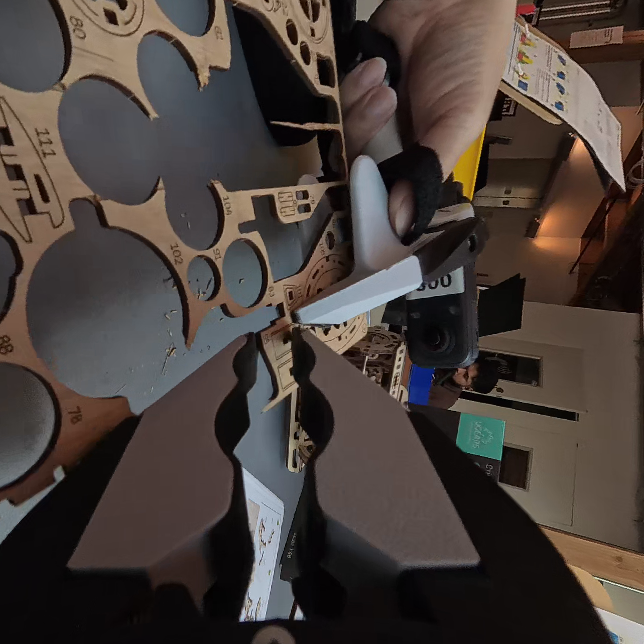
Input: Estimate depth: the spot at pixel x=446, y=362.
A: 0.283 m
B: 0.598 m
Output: A: 0.283 m
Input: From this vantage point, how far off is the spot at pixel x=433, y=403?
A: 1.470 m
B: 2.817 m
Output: B: 2.817 m
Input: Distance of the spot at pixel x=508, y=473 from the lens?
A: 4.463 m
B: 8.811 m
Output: A: 4.463 m
